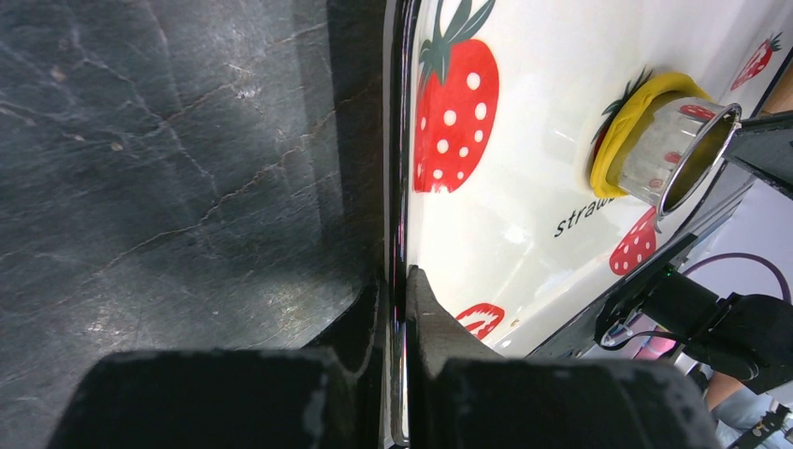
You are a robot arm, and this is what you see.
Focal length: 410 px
**Is the yellow dough to the gripper's left or to its right?
(A) left
(B) right**
B

**How far ahead, along the approach direction, is the yellow dough from the gripper fingers?
(A) 9 centimeters
(B) 19 centimeters
(C) 13 centimeters
(D) 26 centimeters**
A

